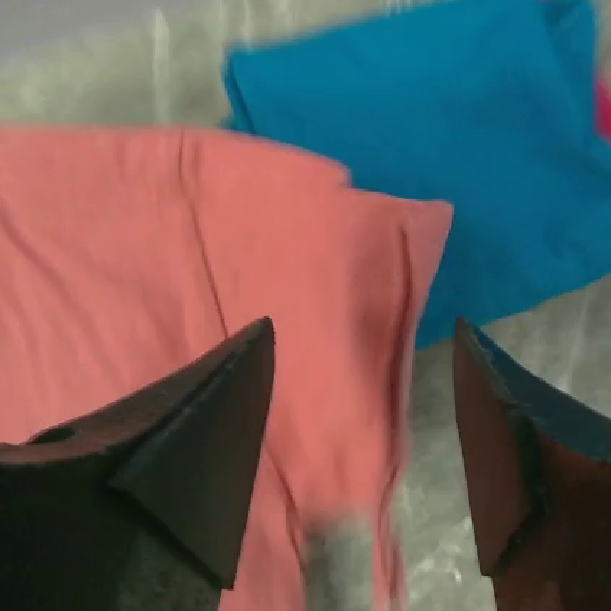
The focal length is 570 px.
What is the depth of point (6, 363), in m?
0.345
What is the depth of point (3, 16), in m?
0.364
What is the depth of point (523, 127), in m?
0.331
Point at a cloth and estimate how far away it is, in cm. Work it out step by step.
Position in the image: (454, 100)
Opposite edges: (397, 13), (489, 319)
Span in pixels = √((489 − 397)² + (319 − 13)²) = 320 px
True span ≈ 19.7 cm
Depth = focal length × true span ÷ span in pixels = 570 × 19.7 ÷ 320 = 35.1 cm
